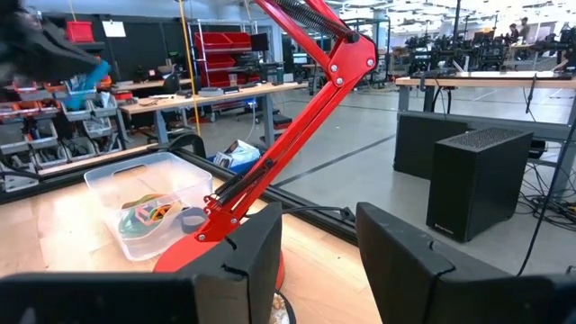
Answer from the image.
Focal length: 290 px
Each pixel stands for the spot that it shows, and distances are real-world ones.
direct distance point (378, 104)–point (257, 99): 281 centimetres
point (408, 158) camera depth: 249 centimetres
line length point (535, 142) to point (65, 107): 308 centimetres
dist point (237, 205) to point (408, 158): 243 centimetres
